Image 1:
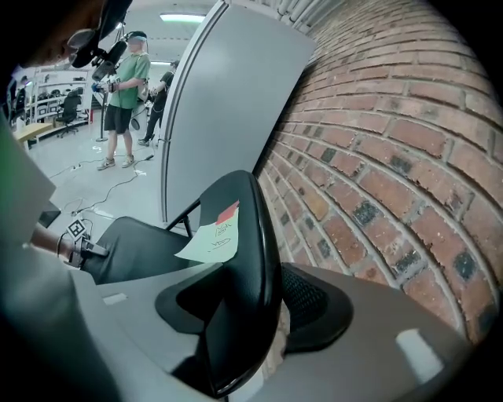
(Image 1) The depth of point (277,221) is 431 millimeters.
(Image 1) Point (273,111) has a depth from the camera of 503 millimeters.
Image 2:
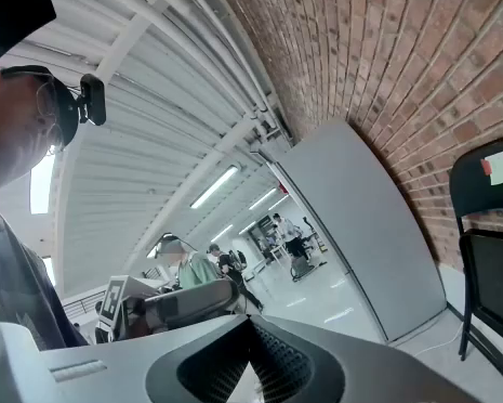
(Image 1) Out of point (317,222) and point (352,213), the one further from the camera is point (317,222).
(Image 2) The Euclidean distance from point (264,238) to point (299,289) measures 1443 millimeters.
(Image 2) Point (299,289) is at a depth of 3044 millimeters.
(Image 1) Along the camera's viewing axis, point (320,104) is 333 millimeters out.
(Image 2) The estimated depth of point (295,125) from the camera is 2410 millimeters.
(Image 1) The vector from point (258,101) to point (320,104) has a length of 287 millimeters.
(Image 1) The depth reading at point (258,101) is 468 millimeters.
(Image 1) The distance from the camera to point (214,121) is 501 millimeters.
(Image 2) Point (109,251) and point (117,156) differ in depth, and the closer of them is point (117,156).
